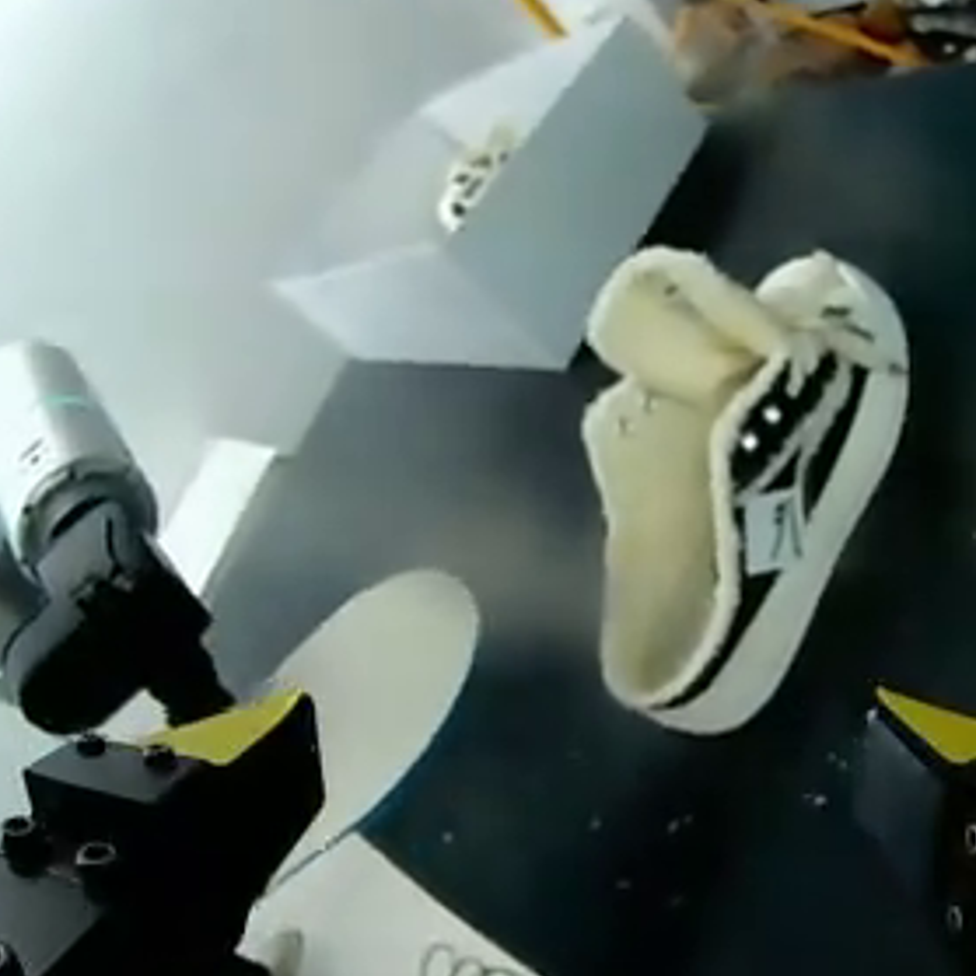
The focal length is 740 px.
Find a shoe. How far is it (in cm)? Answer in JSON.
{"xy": [743, 439], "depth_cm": 29.4}
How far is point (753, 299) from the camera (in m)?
0.305
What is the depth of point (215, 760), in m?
0.080
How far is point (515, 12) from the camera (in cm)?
189.4
